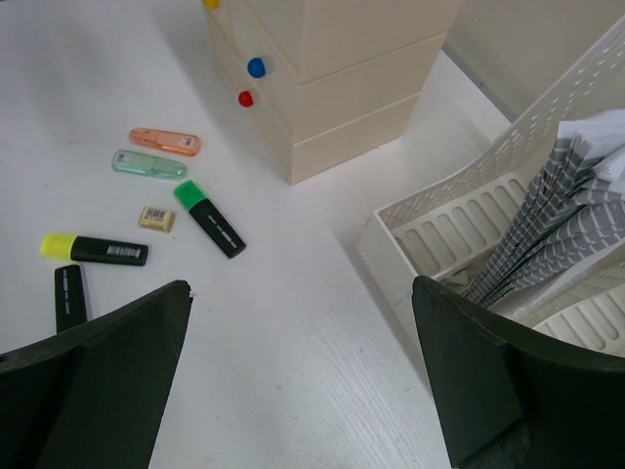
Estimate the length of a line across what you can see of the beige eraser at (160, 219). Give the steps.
Real size ≈ 3.6 cm
Endpoints: (141, 215), (173, 222)
Size in the image = √((173 - 141)² + (222 - 215)²) = 33 px
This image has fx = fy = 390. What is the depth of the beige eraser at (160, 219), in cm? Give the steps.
Distance from the camera = focal length · real size / size in the image = 390 · 3.6 / 33 = 42.5 cm
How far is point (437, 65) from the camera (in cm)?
57.9
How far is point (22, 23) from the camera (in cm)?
53.3
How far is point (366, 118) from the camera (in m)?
0.43
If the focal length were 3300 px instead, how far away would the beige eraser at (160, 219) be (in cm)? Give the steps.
Distance from the camera = focal length · real size / size in the image = 3300 · 3.6 / 33 = 360.0 cm
